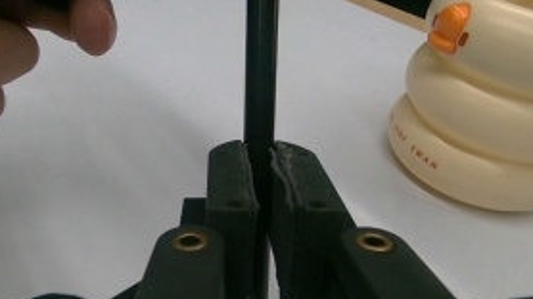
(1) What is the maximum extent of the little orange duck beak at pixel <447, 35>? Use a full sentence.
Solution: The true length of the little orange duck beak at pixel <447, 35>, not its pixel size, is 0.8 in.
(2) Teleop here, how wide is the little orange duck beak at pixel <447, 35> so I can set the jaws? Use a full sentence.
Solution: The little orange duck beak at pixel <447, 35> has a width of 0.6 in.
